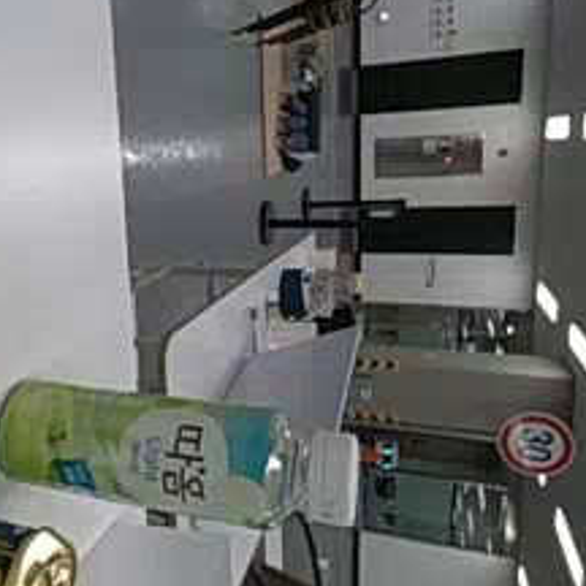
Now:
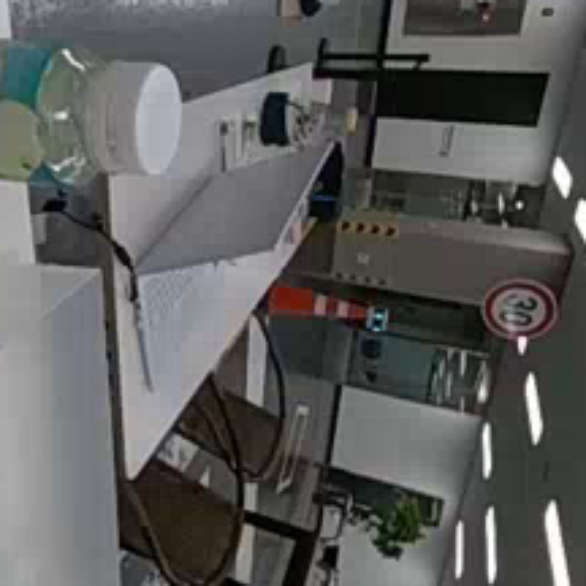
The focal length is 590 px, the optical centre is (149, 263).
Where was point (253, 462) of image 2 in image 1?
out of view
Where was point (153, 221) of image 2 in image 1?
hidden
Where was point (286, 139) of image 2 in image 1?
[303, 312]
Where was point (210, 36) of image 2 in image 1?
[205, 198]
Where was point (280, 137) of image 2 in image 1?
[298, 310]
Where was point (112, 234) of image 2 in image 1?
hidden
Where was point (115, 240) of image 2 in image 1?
hidden
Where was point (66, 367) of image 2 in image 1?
out of view
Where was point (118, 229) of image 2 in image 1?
hidden
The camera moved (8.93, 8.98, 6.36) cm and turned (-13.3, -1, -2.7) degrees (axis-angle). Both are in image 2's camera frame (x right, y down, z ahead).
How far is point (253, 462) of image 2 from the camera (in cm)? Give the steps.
Match in image 1: out of view, so can't triangulate
Depth by eye ≈ 196.8 cm
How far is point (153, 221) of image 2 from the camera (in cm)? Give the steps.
Match in image 1: hidden, so can't triangulate
Depth by eye ≈ 91.7 cm
